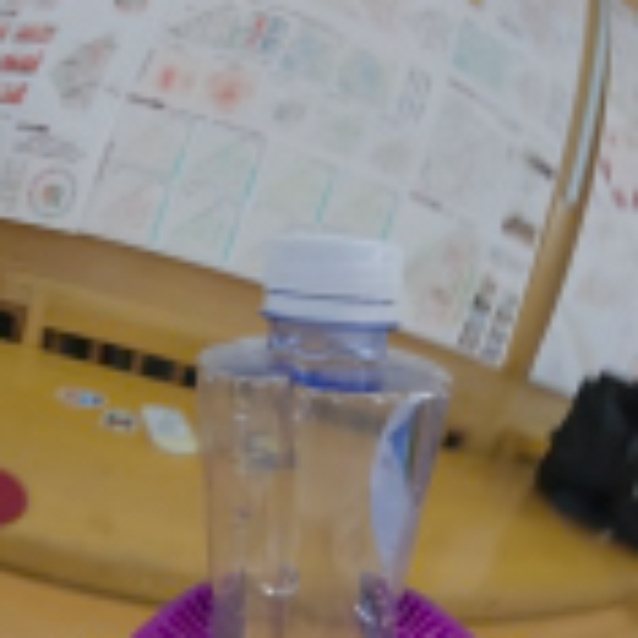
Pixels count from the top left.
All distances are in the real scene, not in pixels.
Measured point to point, point (564,329) and point (73,417) are ninety-seven centimetres apart.
Relative to the camera, point (362,149) is deeper than point (149,558) by forty-eight centimetres.
From the viewpoint of this photo, point (73,417) is forty-nine centimetres away.
The camera sees point (564,329) at a depth of ninety-eight centimetres.
Measured from the camera, point (275,139) is seventy-five centimetres away.
From the lens, point (182,231) is about seventy-four centimetres away.
Relative to the camera, point (8,477) sits at a depth of thirty-three centimetres.
